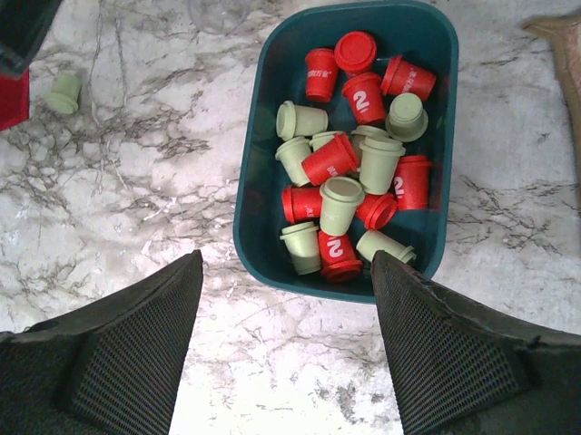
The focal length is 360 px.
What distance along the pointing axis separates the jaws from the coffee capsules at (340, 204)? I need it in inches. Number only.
4.2
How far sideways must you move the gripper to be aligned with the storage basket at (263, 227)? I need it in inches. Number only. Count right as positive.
-0.8
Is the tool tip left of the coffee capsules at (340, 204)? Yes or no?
Yes.
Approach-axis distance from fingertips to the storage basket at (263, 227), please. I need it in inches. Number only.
5.0
